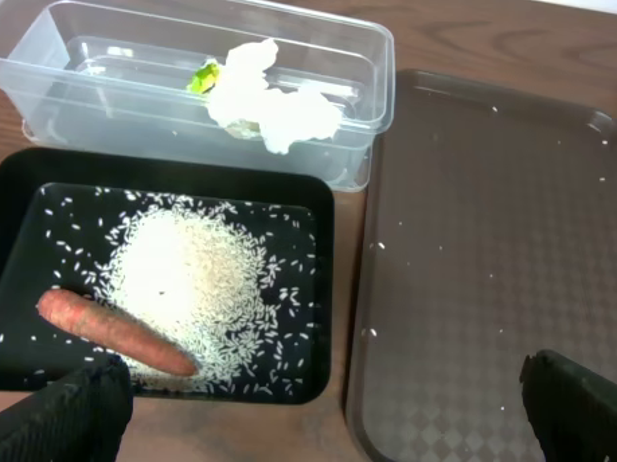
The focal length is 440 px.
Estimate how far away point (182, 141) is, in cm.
36.6
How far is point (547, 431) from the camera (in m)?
0.087
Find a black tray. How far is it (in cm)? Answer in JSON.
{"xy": [8, 259], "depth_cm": 34.8}
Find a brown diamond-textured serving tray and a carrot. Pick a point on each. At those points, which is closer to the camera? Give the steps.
Brown diamond-textured serving tray: at (514, 269), depth ≈ 41.3 cm
Carrot: at (71, 313), depth ≈ 31.3 cm
Comparison: 31.3 < 41.3
Closer to the camera: carrot
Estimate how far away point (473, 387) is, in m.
0.357
